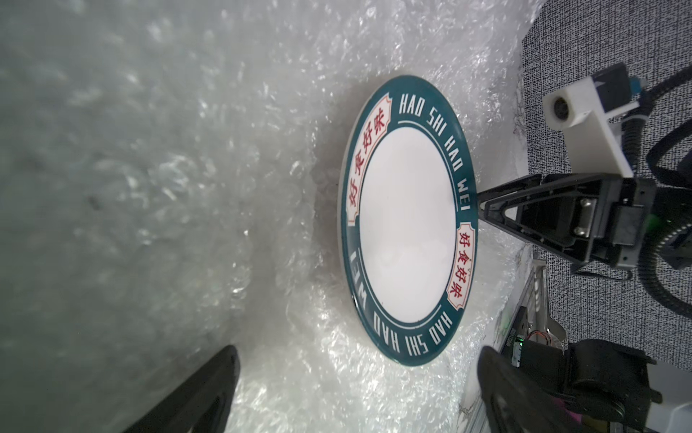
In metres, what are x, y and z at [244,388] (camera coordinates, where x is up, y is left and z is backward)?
(-0.067, 0.045, -0.102)

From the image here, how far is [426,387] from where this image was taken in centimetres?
20.8

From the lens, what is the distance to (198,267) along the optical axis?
8.9 centimetres

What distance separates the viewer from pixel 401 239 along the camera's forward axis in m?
0.172

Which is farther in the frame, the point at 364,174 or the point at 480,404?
the point at 364,174

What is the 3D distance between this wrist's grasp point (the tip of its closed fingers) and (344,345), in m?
0.051

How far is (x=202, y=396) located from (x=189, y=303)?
2.9 cm

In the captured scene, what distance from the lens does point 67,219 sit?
67 mm

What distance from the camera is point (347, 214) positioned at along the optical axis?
110 mm

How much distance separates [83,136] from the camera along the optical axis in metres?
0.068

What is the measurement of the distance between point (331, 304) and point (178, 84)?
4.42 inches

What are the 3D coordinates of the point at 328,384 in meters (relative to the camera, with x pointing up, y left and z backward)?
(-0.086, 0.013, -0.134)

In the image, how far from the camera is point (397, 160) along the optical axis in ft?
0.547

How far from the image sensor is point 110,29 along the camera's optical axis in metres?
0.071

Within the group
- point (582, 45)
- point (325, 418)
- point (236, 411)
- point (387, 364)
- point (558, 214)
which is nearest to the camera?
point (236, 411)

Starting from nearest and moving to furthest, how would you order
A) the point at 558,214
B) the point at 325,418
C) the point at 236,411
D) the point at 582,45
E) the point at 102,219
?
the point at 102,219 < the point at 236,411 < the point at 325,418 < the point at 558,214 < the point at 582,45

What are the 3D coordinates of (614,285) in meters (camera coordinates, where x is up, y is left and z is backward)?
(-0.136, -0.572, -0.524)

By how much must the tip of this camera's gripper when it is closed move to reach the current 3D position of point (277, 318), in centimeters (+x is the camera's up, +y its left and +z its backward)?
(0.7, 3.4, -1.7)

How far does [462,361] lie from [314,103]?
0.285 metres

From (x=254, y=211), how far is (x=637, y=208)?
0.252 meters

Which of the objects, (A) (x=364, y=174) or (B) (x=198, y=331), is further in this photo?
(A) (x=364, y=174)

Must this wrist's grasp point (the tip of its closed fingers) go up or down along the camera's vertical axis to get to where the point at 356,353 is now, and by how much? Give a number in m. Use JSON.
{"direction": "down", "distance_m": 0.027}

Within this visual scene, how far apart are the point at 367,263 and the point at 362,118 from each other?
3.04 inches

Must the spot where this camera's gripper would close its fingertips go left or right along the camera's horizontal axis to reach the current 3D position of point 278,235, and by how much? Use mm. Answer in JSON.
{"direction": "left", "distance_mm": 34}

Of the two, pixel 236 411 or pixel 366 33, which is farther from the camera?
pixel 366 33

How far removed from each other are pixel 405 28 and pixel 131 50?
0.551 ft

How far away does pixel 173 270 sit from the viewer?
0.084m
